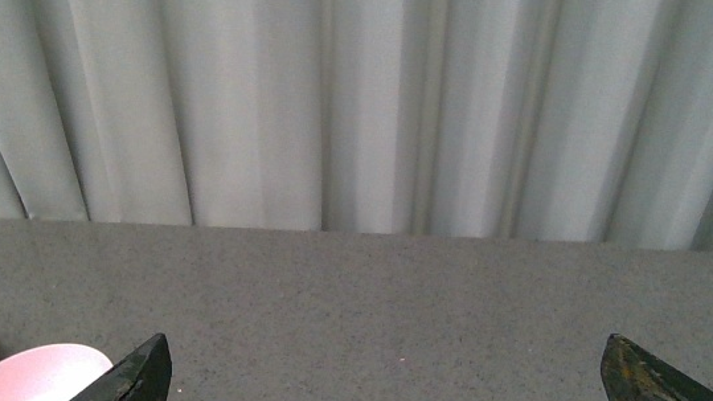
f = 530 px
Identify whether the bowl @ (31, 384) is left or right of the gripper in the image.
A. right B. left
B
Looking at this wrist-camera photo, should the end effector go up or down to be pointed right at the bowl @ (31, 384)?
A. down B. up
A
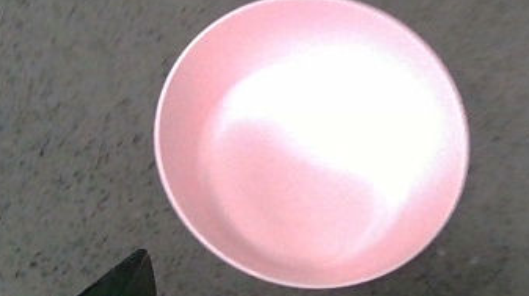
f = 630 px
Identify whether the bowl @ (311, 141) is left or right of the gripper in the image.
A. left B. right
A
